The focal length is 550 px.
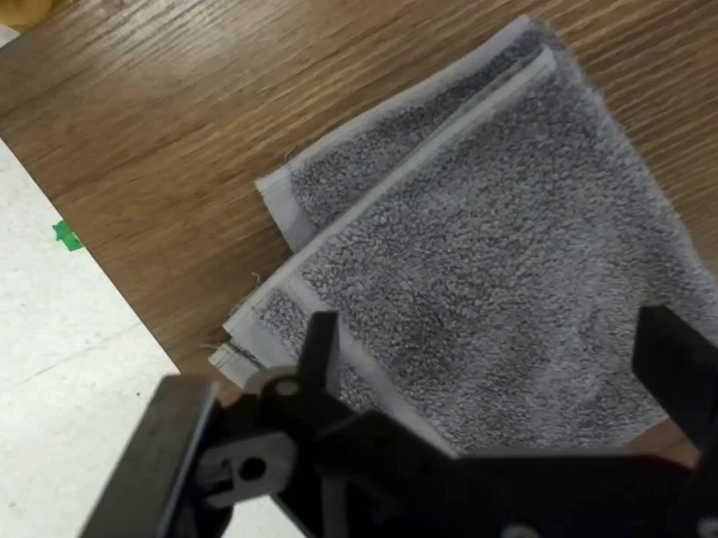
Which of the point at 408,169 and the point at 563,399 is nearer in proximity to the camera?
the point at 408,169

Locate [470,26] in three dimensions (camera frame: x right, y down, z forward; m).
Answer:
(0.041, -0.088, 0.198)

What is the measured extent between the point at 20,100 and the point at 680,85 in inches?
9.90

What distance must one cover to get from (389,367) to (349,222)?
0.199ft

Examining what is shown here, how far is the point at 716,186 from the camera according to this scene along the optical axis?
0.716ft

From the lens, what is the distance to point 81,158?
0.22 meters

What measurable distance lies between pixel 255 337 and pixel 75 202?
0.296 ft

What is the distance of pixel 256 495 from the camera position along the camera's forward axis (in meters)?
0.12

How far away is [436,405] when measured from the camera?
0.23m

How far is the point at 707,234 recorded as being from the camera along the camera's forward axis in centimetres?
22.5

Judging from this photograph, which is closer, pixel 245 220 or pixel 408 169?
pixel 408 169

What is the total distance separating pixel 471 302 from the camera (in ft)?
0.70

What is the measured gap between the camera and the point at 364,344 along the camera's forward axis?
0.706 feet

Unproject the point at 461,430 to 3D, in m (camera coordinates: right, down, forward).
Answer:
(0.044, 0.069, 0.231)

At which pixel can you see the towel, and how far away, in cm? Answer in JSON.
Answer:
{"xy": [487, 225], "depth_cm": 20.5}

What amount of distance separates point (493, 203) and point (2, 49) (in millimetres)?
189

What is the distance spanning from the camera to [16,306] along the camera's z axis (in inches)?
37.47

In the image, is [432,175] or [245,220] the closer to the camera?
[432,175]
